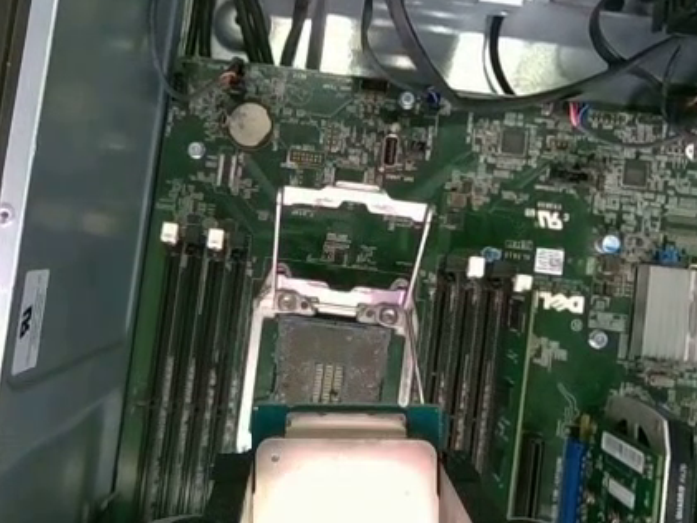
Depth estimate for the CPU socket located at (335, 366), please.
It's roughly 30.2 cm from the lens.
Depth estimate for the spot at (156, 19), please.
It's roughly 26.6 cm from the lens.
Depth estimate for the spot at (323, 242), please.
It's roughly 30.3 cm from the lens.
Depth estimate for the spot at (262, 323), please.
It's roughly 30.0 cm from the lens.
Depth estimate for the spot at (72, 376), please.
It's roughly 23.2 cm from the lens.
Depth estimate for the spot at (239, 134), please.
It's roughly 29.6 cm from the lens.
